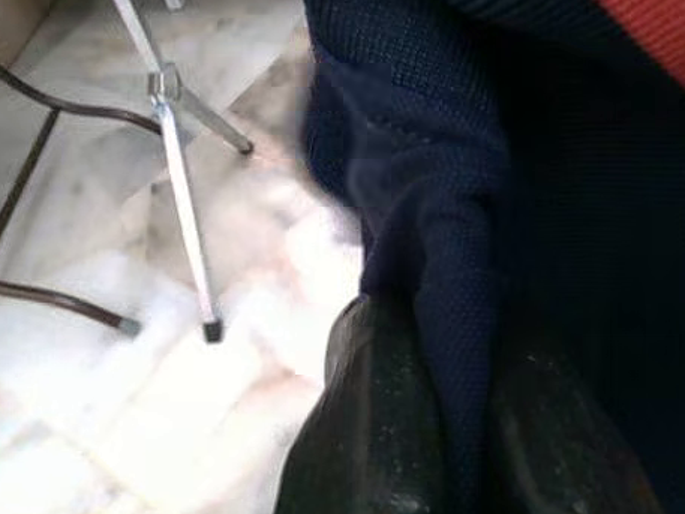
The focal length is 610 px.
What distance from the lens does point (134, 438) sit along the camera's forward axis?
0.848 metres

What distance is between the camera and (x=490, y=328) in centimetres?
6.3

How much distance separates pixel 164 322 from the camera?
96.1cm

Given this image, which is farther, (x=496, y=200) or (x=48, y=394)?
(x=48, y=394)

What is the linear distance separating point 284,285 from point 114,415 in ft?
1.009

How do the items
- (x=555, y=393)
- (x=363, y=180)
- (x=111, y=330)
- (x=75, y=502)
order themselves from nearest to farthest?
(x=555, y=393) → (x=363, y=180) → (x=75, y=502) → (x=111, y=330)

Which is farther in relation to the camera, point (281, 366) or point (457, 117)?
point (281, 366)

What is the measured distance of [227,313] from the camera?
0.959 m

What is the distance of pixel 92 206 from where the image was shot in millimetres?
1145

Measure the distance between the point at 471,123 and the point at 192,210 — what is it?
83.9 cm

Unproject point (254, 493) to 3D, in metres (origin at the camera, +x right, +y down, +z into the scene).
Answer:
(-0.113, 0.305, 0.779)

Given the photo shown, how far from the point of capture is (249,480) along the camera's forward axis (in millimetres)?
791

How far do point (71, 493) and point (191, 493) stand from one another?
6.28 inches

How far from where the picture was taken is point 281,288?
0.977 meters

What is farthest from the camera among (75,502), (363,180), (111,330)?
(111,330)

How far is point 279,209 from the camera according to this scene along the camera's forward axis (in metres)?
1.089

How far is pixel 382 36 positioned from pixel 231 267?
37.83 inches

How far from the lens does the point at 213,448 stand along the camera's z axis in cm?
82.4

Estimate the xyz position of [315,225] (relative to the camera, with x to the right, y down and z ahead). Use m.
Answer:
(-0.044, -0.054, 1.052)

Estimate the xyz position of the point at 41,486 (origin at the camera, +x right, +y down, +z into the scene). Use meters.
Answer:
(-0.396, 0.303, 0.823)

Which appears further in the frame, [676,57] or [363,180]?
[363,180]

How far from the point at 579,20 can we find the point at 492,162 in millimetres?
18

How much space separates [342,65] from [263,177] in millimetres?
1082
